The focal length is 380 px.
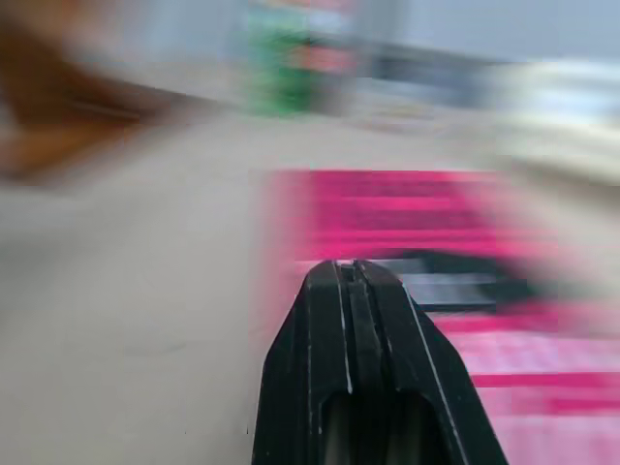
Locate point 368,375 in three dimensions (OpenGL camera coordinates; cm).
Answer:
(1.0, -2.3, -5.9)

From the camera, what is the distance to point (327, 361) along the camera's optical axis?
60 mm

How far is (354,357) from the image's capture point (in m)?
0.06

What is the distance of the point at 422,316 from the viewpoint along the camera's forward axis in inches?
2.75

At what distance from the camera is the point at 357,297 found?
73mm

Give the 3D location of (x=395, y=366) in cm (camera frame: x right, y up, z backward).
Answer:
(1.5, -2.1, -5.9)

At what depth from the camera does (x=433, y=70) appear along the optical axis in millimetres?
866

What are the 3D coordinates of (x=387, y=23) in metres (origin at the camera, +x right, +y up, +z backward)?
(0.192, 0.477, -0.862)

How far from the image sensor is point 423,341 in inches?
2.54

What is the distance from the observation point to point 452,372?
0.200 ft

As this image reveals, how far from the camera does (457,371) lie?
0.06 metres

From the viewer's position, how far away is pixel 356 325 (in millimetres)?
66
